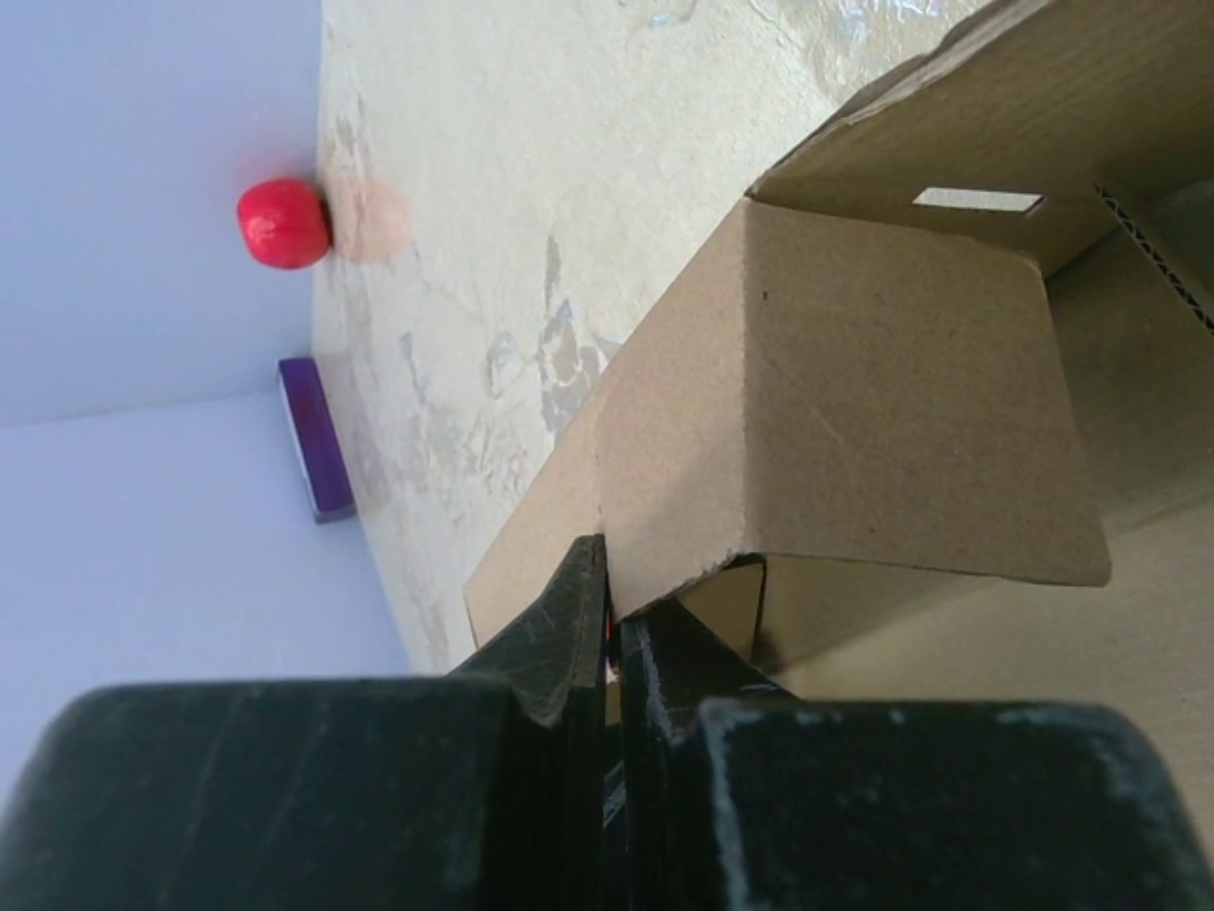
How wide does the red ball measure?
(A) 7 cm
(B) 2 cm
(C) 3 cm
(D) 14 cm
(A) 7 cm

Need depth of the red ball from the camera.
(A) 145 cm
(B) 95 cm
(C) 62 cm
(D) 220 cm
(C) 62 cm

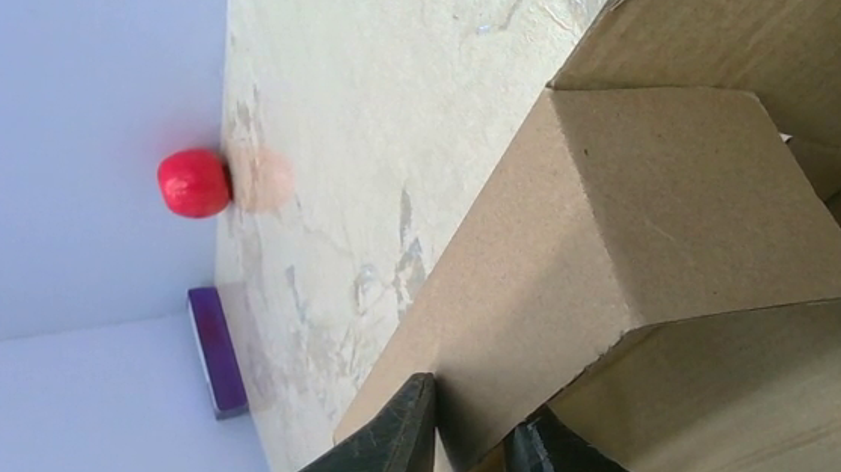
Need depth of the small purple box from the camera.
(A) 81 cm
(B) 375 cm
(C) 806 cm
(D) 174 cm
(A) 81 cm

